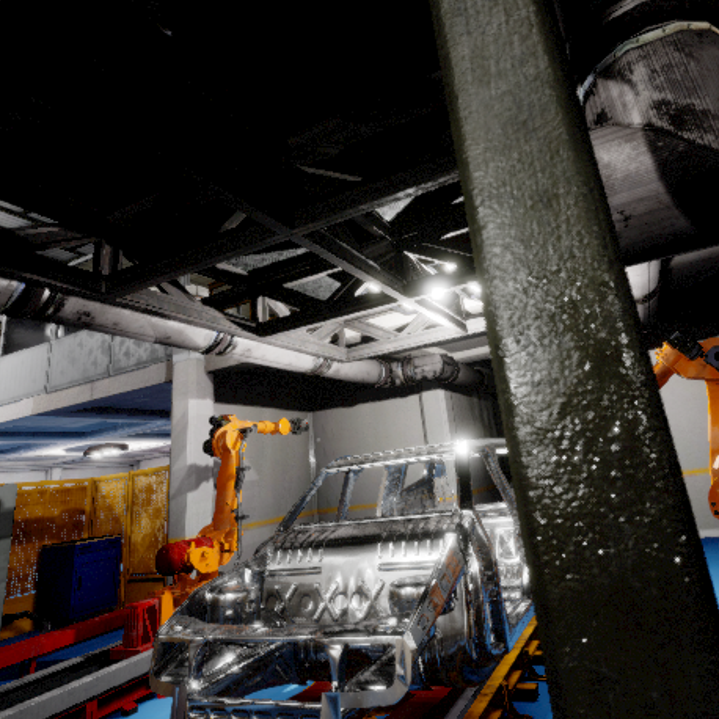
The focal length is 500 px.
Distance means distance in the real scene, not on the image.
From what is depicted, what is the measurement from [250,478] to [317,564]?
23.5 feet

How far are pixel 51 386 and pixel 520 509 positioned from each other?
13142 mm

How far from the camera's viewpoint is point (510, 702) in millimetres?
3585

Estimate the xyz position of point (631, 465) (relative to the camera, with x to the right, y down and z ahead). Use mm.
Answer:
(314, 120, 561)

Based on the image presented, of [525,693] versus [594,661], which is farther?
[525,693]

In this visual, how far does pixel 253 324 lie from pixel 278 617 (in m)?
3.40

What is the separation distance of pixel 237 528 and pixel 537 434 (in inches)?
240

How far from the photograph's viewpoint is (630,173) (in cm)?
139

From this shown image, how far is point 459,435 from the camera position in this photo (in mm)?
11331

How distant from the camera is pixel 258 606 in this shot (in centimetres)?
353

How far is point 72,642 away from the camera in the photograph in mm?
5451

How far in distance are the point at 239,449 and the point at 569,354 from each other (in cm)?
611

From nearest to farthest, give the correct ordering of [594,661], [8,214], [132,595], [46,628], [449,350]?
[594,661], [46,628], [132,595], [449,350], [8,214]

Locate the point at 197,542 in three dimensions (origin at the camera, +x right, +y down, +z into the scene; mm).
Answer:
(-1701, 1923, 5907)

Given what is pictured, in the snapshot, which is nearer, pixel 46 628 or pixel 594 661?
pixel 594 661

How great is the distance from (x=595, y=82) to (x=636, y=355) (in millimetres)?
1440

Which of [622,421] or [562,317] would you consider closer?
[622,421]

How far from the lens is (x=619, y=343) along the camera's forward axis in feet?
1.91

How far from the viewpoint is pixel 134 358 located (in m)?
10.7

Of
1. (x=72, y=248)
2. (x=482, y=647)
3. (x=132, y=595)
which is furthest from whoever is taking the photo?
(x=72, y=248)

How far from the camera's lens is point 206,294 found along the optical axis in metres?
9.87

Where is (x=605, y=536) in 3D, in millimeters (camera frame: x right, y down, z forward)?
(281, 198, 568)

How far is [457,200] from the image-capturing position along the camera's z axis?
4889 millimetres
